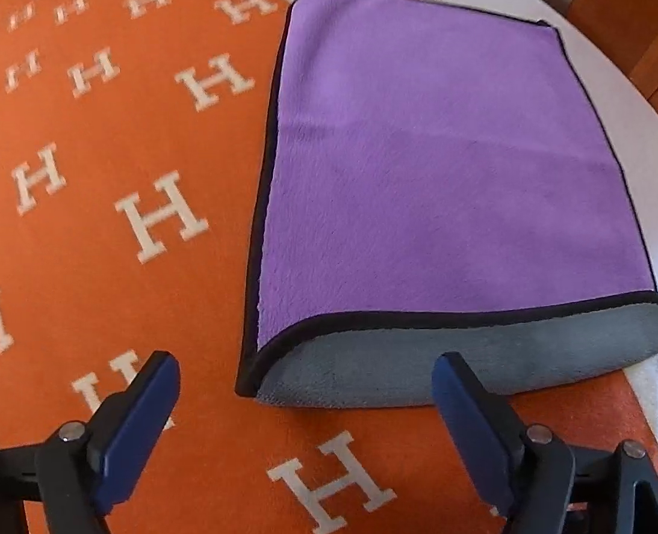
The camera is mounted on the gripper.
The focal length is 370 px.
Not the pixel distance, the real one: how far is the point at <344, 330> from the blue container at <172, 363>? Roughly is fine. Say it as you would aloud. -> not in frame
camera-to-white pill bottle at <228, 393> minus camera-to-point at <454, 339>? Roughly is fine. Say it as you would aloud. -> white pill bottle not found
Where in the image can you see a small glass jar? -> not in frame
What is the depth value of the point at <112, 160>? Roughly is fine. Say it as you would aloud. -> twenty-one centimetres
